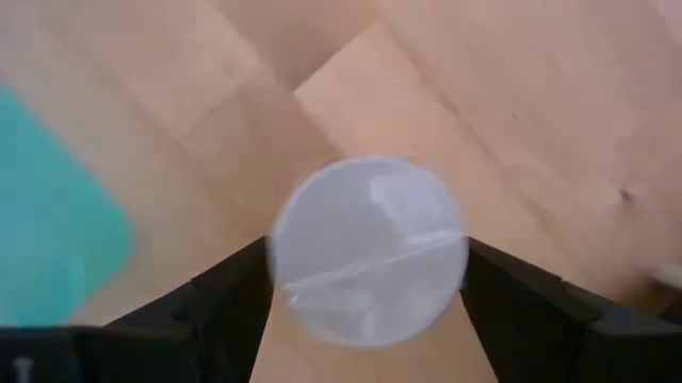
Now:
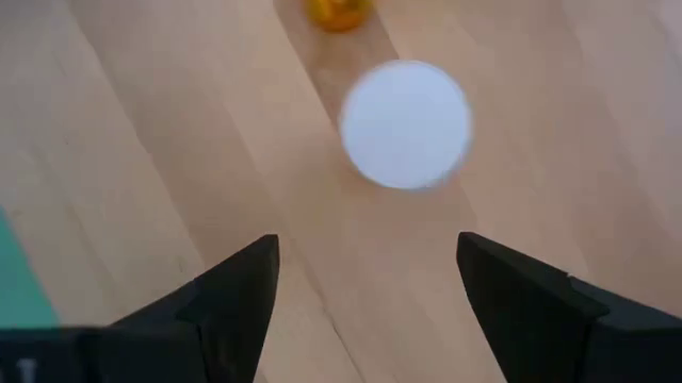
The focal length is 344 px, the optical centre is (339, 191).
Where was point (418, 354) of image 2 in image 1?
[552, 119]
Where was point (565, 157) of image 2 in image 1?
out of view
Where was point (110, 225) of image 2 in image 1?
[117, 50]
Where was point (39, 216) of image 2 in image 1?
[20, 62]
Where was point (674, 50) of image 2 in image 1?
out of view
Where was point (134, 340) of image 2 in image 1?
on the gripper
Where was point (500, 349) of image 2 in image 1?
on the gripper
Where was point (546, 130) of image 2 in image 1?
out of view
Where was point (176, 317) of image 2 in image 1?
on the gripper
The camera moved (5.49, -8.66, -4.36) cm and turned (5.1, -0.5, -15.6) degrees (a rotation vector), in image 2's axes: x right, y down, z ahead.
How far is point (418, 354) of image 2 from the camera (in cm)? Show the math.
Match in image 1: (552, 119)
Lens distortion: small
With the camera's turn undone = (552, 119) rotated by (-5.1, 0.5, 15.6) degrees = (562, 210)
Parallax in x = 562 - 418 = 144 px
Pixels from centre = 562 - 339 = 223 px
Depth = (focal length · move right - pixels from centre · move ahead) / parallax = (344 · 5.49 - 223 · (-4.36)) / 144 = (1888.56 - (-972.28)) / 144 = 2860.84 / 144 = 19.9 cm
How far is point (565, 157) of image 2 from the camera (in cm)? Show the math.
Match in image 1: out of view, so can't triangulate
Estimated depth ≈ 19.9 cm
